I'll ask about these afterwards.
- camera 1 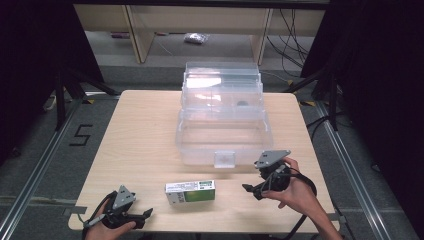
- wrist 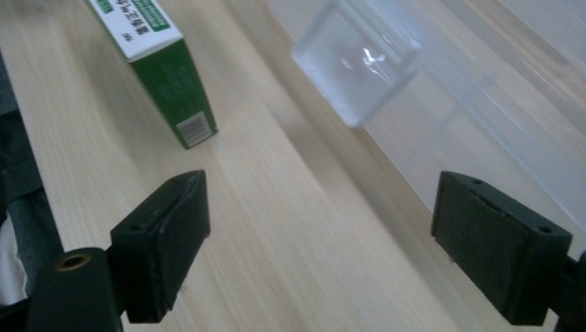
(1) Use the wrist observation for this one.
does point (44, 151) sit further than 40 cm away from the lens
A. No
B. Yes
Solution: A
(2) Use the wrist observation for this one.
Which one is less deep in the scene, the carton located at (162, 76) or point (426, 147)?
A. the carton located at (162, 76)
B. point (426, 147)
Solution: A
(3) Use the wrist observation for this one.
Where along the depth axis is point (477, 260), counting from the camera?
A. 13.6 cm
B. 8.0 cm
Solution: B
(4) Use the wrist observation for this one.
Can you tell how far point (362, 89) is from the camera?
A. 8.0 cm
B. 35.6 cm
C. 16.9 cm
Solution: C
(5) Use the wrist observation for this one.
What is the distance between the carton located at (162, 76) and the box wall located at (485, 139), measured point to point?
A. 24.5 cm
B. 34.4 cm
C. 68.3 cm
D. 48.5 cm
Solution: A
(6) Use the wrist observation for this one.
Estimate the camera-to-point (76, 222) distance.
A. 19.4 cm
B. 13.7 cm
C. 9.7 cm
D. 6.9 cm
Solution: A
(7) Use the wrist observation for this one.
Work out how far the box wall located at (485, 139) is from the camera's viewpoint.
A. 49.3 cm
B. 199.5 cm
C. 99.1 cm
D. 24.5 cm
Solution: D
